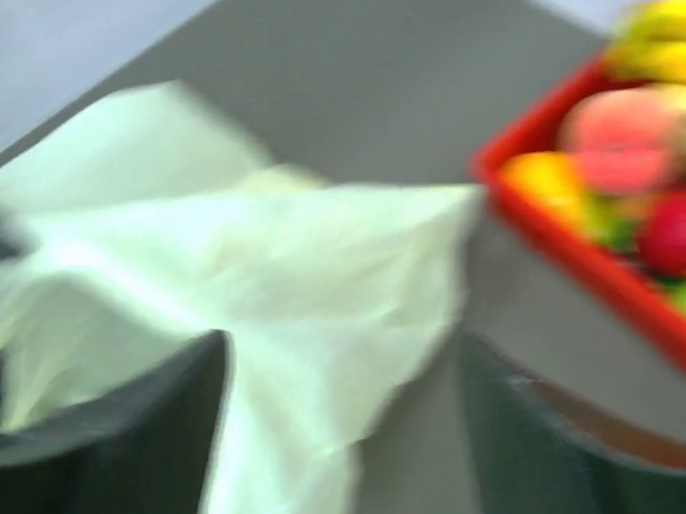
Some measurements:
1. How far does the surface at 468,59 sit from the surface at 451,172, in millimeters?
160 millimeters
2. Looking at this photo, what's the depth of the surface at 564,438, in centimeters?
7.6 centimeters
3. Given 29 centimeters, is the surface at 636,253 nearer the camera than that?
No
